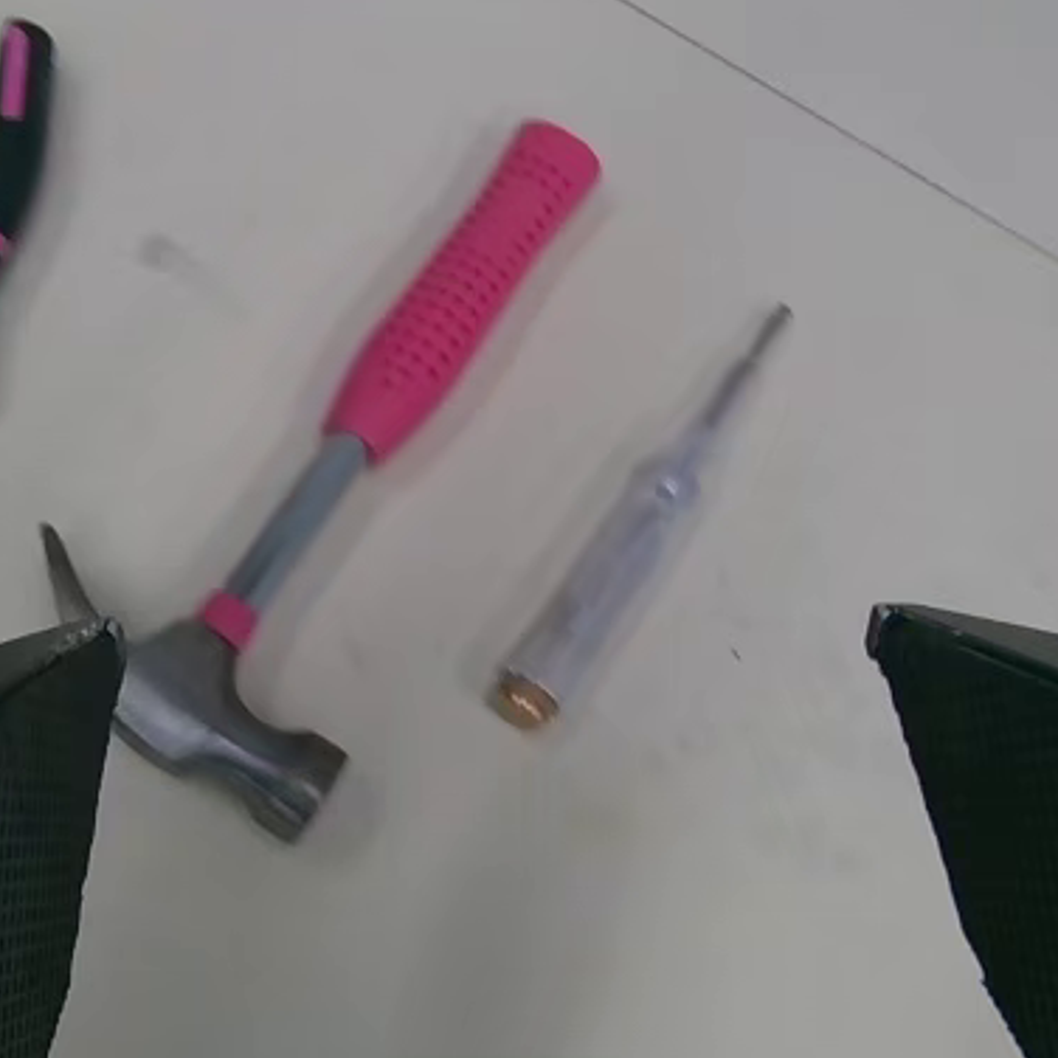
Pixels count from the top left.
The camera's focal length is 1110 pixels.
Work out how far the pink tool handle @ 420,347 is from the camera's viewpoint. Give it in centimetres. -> 24.0 cm.
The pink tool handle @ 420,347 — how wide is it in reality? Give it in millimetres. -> It's about 21 mm across.
